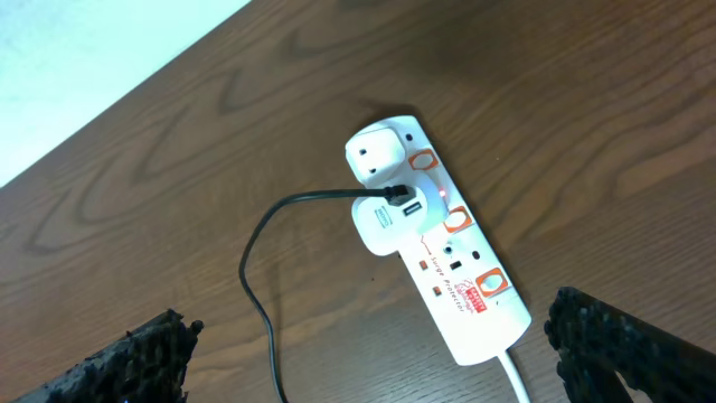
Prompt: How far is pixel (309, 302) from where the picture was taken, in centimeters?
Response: I'd say 34.2 cm.

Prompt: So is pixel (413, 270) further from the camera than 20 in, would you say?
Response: No

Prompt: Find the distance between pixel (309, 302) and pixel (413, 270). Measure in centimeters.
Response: 11.1 cm

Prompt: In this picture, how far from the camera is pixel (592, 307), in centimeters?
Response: The camera is 7.8 cm from pixel (592, 307).

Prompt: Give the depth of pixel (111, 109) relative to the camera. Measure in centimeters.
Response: Depth: 44.8 cm.

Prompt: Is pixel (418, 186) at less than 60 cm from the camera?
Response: Yes

